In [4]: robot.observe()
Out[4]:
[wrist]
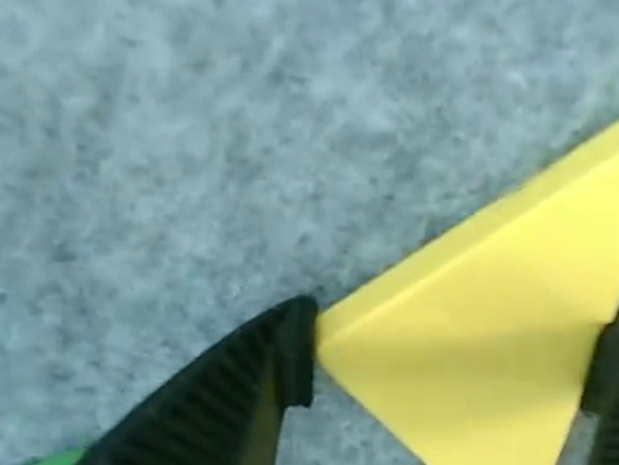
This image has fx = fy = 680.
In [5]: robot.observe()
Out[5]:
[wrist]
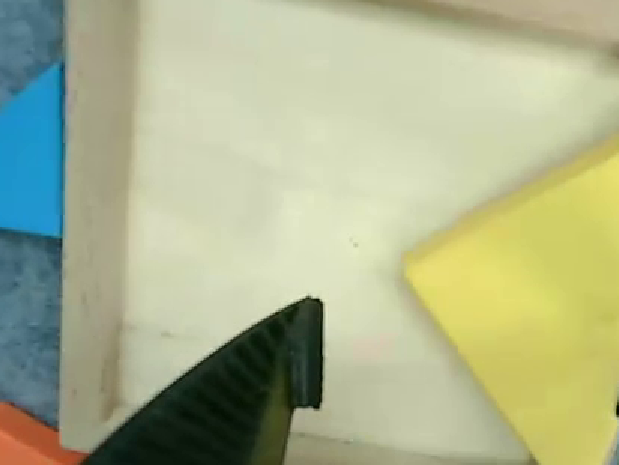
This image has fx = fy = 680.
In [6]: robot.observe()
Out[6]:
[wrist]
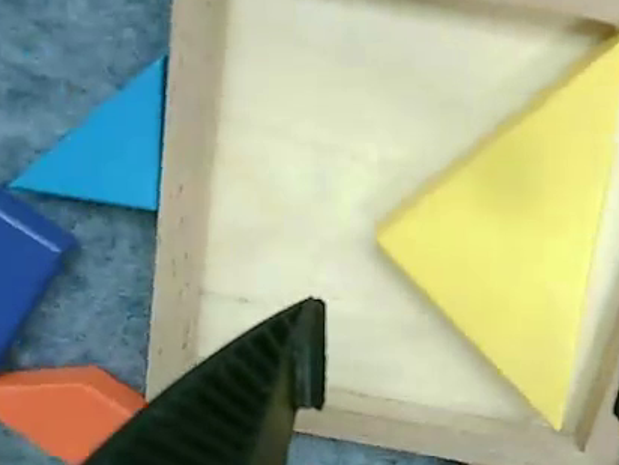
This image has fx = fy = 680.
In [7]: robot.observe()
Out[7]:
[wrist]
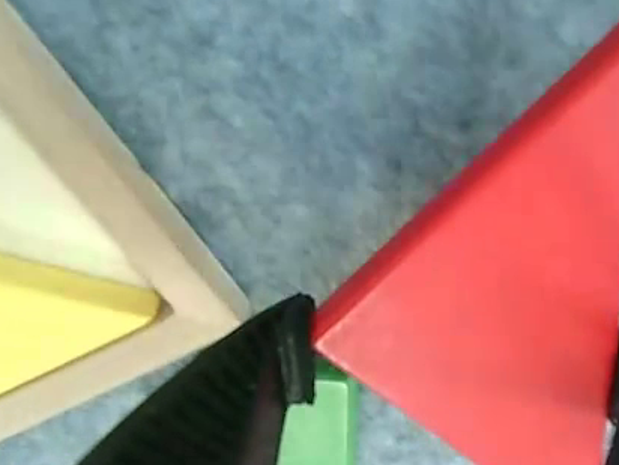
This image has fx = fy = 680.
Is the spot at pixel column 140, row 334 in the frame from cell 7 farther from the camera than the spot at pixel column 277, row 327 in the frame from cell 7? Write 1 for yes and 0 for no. 1
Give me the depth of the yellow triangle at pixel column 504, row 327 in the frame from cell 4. The yellow triangle at pixel column 504, row 327 in the frame from cell 4 has a depth from the camera of 109 millimetres.
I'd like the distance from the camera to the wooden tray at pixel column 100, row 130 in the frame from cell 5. The camera's distance to the wooden tray at pixel column 100, row 130 in the frame from cell 5 comes out to 125 millimetres.
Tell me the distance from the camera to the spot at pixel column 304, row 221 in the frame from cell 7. In camera coordinates, the spot at pixel column 304, row 221 in the frame from cell 7 has a depth of 137 millimetres.
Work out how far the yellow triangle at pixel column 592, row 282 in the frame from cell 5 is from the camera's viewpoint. The distance from the camera to the yellow triangle at pixel column 592, row 282 in the frame from cell 5 is 126 millimetres.
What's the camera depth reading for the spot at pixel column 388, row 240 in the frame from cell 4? As far as I can tell, the spot at pixel column 388, row 240 in the frame from cell 4 is 111 millimetres from the camera.
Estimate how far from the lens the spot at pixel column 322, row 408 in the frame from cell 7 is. The distance from the camera to the spot at pixel column 322, row 408 in the frame from cell 7 is 147 millimetres.
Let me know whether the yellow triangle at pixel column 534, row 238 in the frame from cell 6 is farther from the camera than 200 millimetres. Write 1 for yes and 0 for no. 0
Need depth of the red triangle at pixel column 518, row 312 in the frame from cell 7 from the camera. Looking through the camera, the red triangle at pixel column 518, row 312 in the frame from cell 7 is about 107 millimetres away.
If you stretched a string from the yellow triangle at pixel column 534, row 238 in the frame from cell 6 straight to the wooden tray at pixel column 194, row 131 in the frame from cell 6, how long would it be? The distance of the yellow triangle at pixel column 534, row 238 in the frame from cell 6 from the wooden tray at pixel column 194, row 131 in the frame from cell 6 is about 78 millimetres.
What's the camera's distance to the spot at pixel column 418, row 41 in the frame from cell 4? From where the picture was taken, the spot at pixel column 418, row 41 in the frame from cell 4 is about 94 millimetres away.
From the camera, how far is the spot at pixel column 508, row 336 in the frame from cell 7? The range from the camera to the spot at pixel column 508, row 336 in the frame from cell 7 is 109 millimetres.
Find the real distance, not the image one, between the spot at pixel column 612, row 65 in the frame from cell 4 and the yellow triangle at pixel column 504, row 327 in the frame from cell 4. The distance separating the spot at pixel column 612, row 65 in the frame from cell 4 and the yellow triangle at pixel column 504, row 327 in the frame from cell 4 is roughly 44 millimetres.
